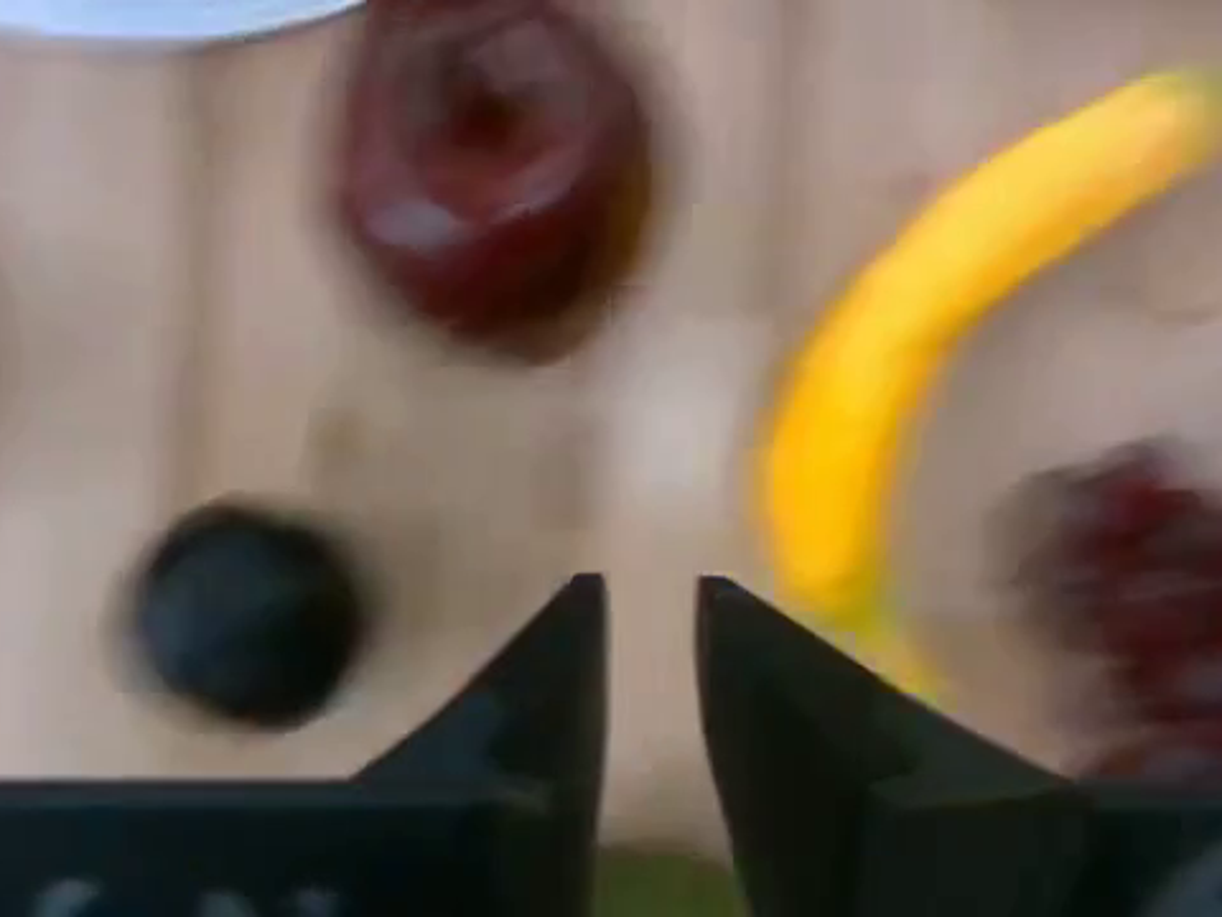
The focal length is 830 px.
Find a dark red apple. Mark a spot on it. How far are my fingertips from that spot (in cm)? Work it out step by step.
Where the fingertips would meet: pixel (654, 610), depth ≈ 11.0 cm
Dark red apple: pixel (495, 154), depth ≈ 14.5 cm
Ahead = object depth − fingertip depth = 14.5 − 11.0 = 3.5 cm
Right of the fingertips ≈ -2.5 cm
Down from the fingertips ≈ -7.4 cm
Distance = √(ahead² + right² + down²) = √(3.5² + (-2.5)² + (-7.4)²) = 8.6 cm
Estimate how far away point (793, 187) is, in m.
0.23
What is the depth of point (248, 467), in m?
0.23
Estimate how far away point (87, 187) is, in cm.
22.4
